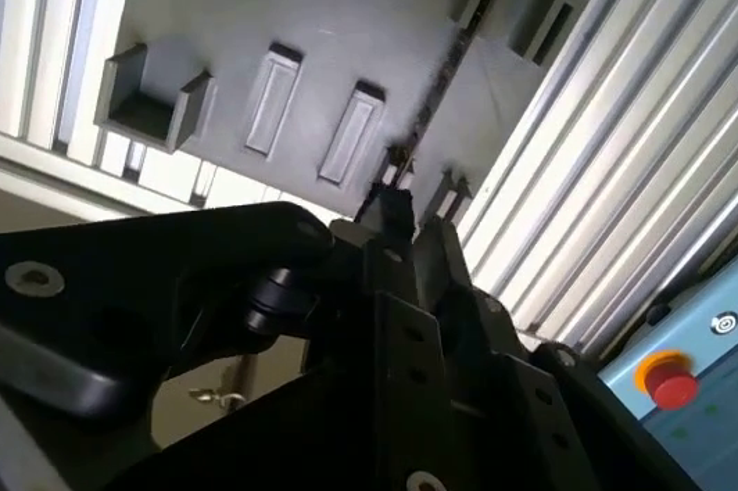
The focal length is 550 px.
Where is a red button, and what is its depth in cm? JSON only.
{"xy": [670, 386], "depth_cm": 33.7}
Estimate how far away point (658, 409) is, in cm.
37.9
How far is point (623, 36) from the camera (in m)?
0.287
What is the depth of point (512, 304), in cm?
37.3
